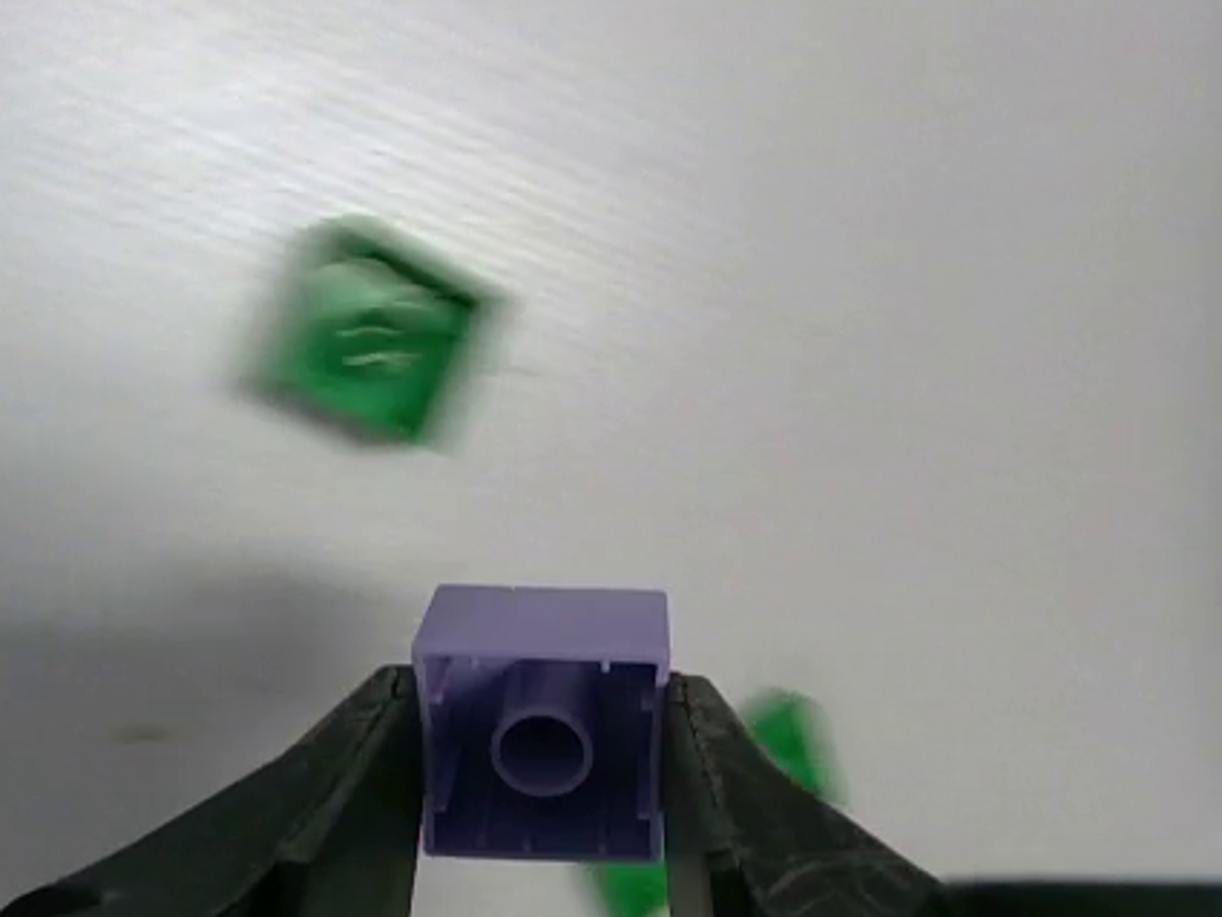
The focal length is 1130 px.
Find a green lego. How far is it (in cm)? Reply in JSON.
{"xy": [372, 343], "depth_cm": 20.6}
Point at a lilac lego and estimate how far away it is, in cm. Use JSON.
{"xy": [539, 682], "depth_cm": 13.8}
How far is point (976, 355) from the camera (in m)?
0.289
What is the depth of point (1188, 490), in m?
0.331
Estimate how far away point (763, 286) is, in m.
0.259
